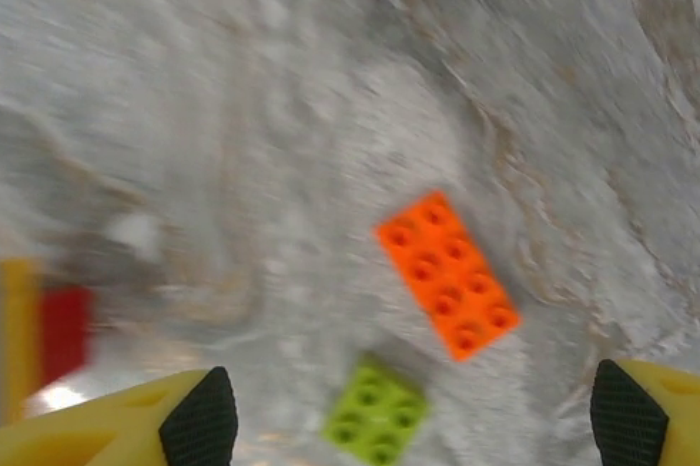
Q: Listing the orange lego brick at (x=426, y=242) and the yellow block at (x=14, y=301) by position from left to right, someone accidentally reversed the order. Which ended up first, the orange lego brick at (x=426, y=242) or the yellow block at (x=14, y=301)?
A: The orange lego brick.
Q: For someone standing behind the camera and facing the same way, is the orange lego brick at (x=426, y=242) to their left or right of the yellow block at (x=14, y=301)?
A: Right.
